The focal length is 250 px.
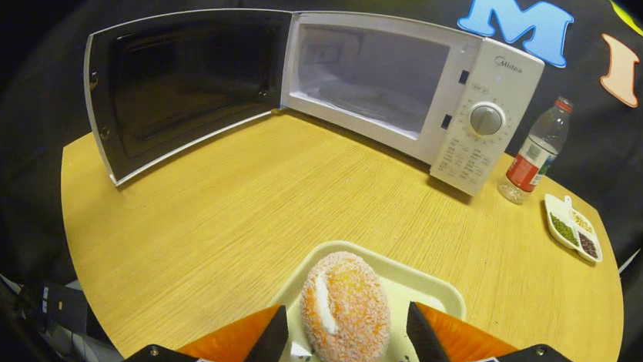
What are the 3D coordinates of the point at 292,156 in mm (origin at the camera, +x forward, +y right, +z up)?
(352, -42, 40)

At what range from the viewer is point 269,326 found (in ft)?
0.36

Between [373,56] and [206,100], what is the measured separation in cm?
26.3

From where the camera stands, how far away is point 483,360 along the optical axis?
54mm

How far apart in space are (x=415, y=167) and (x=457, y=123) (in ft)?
0.39

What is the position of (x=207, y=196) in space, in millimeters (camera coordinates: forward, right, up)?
(263, -132, -17)

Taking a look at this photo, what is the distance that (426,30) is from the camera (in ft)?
0.83

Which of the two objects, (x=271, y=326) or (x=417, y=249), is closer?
(x=271, y=326)

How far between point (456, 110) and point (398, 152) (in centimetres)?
15.4

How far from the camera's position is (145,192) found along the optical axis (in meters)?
0.26

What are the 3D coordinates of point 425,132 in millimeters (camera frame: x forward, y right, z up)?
(340, 153, 85)

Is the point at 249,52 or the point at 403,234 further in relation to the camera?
the point at 249,52

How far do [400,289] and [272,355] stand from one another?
0.13 m

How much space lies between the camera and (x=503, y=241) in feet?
0.82

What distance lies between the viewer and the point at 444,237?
0.25m

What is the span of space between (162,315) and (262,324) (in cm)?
10.7

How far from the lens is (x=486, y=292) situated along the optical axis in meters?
0.18

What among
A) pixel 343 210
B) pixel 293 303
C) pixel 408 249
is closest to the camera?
pixel 293 303

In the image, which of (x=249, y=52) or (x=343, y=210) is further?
(x=249, y=52)

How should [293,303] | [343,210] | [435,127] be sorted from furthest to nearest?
1. [435,127]
2. [343,210]
3. [293,303]

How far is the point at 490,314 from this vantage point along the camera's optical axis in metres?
0.16

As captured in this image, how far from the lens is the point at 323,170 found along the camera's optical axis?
33.2 centimetres

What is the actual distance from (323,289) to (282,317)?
0.03 m
